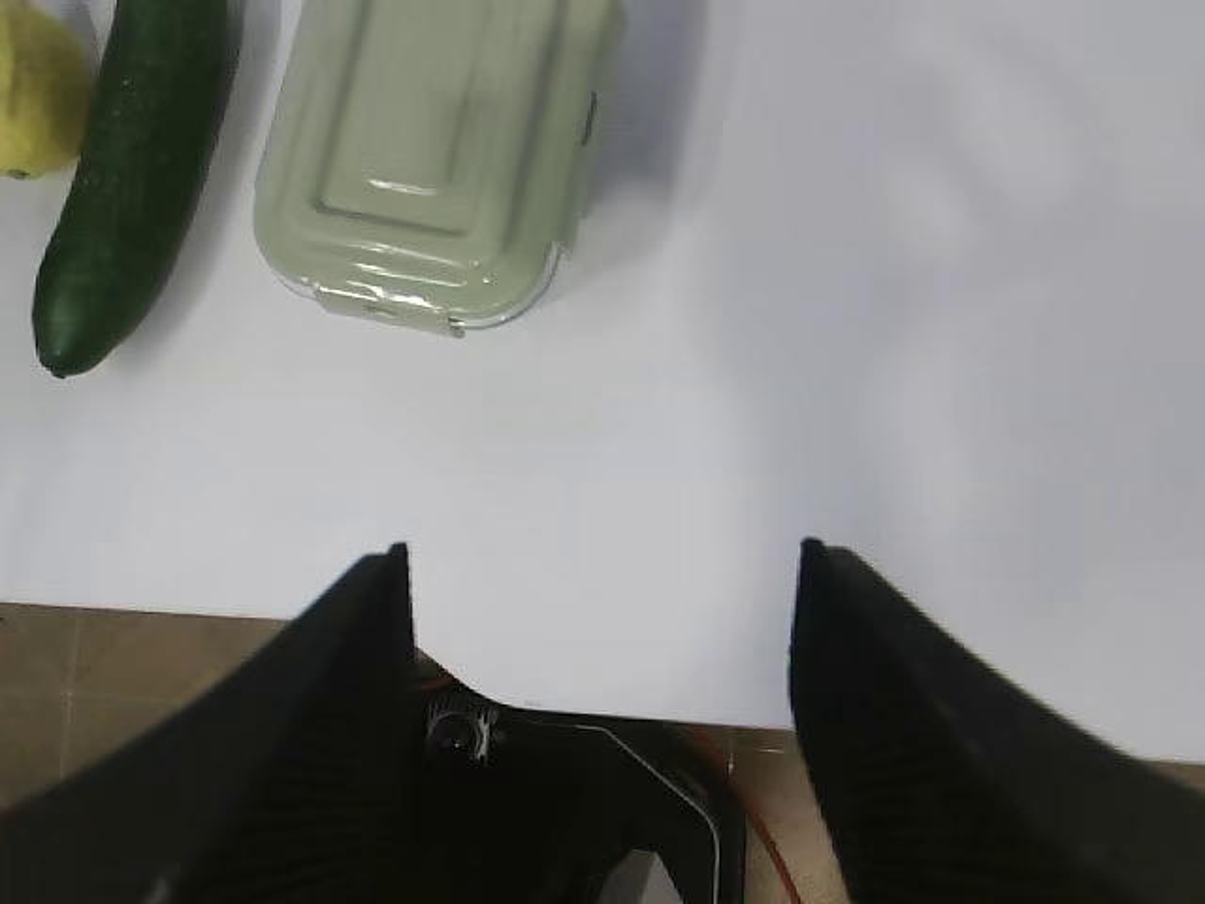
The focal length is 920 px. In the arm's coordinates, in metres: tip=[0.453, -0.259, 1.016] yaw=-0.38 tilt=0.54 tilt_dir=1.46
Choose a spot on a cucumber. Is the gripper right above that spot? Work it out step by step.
Cucumber: pixel (132, 179)
Where the gripper would land: (678, 544)
Gap right in the picture ≈ -0.190 m
Gap up in the picture ≈ 0.131 m
Picture right, in the arm's axes = (cos(yaw), sin(yaw)) = (cos(-0.38), sin(-0.38)) = (0.929, -0.371)
Picture up, in the arm's axes = (-sin(yaw), cos(yaw)) = (0.371, 0.929)
Move = gap right × picture right + gap up × picture up = -0.190 × (0.929, -0.371) + 0.131 × (0.371, 0.929) = (-0.128, 0.192) m
New position = tip + move = (0.453, -0.259) + (-0.128, 0.192) = (0.325, -0.067) m
Length of the move = √((-0.128)² + 0.192²) = 0.231 m
Lined up (within 0.02 m)? 0.231 ≥ 0.02, so no
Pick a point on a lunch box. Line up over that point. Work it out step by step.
Lunch box: pixel (443, 159)
Where the gripper would land: (678, 544)
Gap right in the picture ≈ -0.068 m
Gap up in the picture ≈ 0.121 m
Picture right, in the arm's axes = (cos(yaw), sin(yaw)) = (cos(-0.38), sin(-0.38)) = (0.929, -0.371)
Picture up, in the arm's axes = (-sin(yaw), cos(yaw)) = (0.371, 0.929)
Move = gap right × picture right + gap up × picture up = -0.068 × (0.929, -0.371) + 0.121 × (0.371, 0.929) = (-0.018, 0.138) m
New position = tip + move = (0.453, -0.259) + (-0.018, 0.138) = (0.435, -0.121) m
Length of the move = √((-0.018)² + 0.138²) = 0.139 m
Lined up before moving (within 0.02 m)? 0.139 ≥ 0.02, so no
